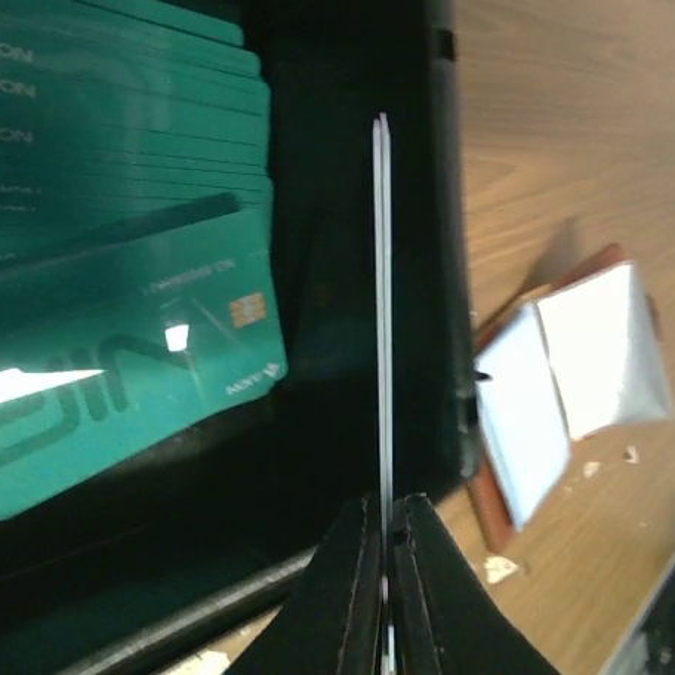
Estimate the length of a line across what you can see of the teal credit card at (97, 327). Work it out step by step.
Real span ≈ 5.3 cm
Endpoints: (79, 255), (130, 454)
Span in the image = √((130 − 79)² + (454 − 255)²) = 205 px
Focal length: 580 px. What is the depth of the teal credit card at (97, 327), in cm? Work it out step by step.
Distance from the camera = focal length × real span ÷ span in the image = 580 × 5.3 ÷ 205 = 15.0 cm
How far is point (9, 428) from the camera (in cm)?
12.9
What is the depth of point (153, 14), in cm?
15.1
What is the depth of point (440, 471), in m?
0.147
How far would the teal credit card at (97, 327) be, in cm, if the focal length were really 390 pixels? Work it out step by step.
Distance from the camera = focal length × real span ÷ span in the image = 390 × 5.3 ÷ 205 = 10.1 cm
